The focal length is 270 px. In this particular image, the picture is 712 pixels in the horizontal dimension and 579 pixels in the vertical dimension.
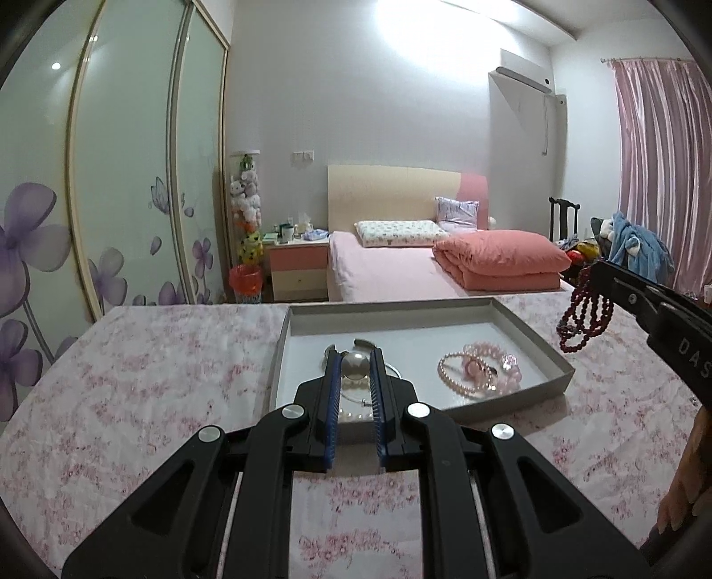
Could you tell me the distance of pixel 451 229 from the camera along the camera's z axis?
82.40 inches

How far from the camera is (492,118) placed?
2.053 meters

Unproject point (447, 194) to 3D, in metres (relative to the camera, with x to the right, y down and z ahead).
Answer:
(0.815, -0.831, 2.215)

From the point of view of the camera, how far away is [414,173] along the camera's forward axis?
2132 millimetres

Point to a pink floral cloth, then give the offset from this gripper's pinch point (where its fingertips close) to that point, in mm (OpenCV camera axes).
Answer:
(133, 365), offset (-301, 68, 143)

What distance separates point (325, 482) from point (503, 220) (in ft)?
9.459

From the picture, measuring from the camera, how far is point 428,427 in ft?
0.218

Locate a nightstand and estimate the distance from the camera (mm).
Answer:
(298, 267), 2021 mm

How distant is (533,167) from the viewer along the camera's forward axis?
7.488ft

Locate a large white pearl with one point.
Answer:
(354,364)

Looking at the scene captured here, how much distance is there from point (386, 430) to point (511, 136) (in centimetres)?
305.1

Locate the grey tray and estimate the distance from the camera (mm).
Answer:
(529, 332), 321 mm

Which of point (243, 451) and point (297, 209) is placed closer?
point (243, 451)

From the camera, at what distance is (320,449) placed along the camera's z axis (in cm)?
6.3

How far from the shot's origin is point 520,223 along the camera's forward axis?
2489mm

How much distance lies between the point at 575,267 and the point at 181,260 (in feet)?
9.605

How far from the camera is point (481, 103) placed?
6.498 ft

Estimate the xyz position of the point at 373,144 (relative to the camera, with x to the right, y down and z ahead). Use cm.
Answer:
(15.1, -120.7, 205.4)

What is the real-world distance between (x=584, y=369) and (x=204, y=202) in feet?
6.825

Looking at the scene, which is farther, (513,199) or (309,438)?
(513,199)

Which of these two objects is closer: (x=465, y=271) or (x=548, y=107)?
(x=465, y=271)

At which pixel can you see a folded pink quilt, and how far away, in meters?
[498,262], 1.188 meters
